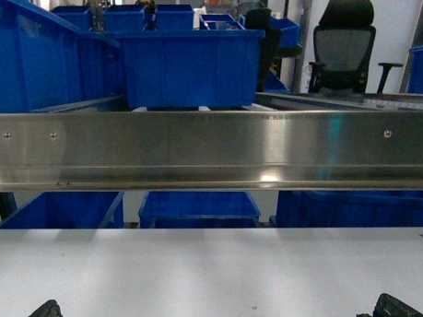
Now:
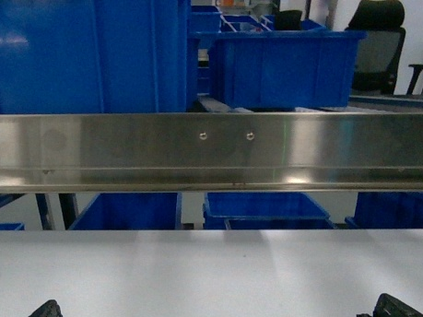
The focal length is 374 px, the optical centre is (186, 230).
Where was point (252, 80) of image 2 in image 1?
[153, 79]
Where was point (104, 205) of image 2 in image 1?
[47, 204]
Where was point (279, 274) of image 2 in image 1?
[84, 271]
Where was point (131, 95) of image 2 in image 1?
out of view
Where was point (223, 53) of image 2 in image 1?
[124, 53]
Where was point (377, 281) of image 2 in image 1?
[176, 279]
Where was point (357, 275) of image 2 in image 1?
[160, 273]
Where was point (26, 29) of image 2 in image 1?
out of view
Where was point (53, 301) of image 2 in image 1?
on the gripper
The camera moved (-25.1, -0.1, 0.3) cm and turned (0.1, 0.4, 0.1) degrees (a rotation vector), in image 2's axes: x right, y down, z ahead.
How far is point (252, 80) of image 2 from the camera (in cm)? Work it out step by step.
In image 1: (153, 79)
Lens distortion: small
Without the rotation = (153, 79) rotated by (-0.1, -0.4, -0.1) degrees = (150, 80)
Parallax in x = 150 − 252 = -102 px
Pixels from centre = 150 − 186 = -36 px
Depth = (focal length × move right − pixels from centre × move ahead) ÷ parallax = (374 × (-25.1) − (-36) × 0.3) ÷ (-102) = (-9387.4 − (-10.8)) ÷ (-102) = -9376.6 ÷ (-102) = 91.9 cm
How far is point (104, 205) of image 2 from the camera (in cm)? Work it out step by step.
In image 1: (47, 204)
Lens distortion: small
Without the rotation = (47, 204) rotated by (-0.1, -0.4, -0.1) degrees = (44, 205)
Parallax in x = 44 − 104 = -60 px
Pixels from centre = 44 − 186 = -142 px
Depth = (focal length × move right − pixels from centre × move ahead) ÷ parallax = (374 × (-25.1) − (-142) × 0.3) ÷ (-60) = (-9387.4 − (-42.6)) ÷ (-60) = -9344.8 ÷ (-60) = 155.7 cm
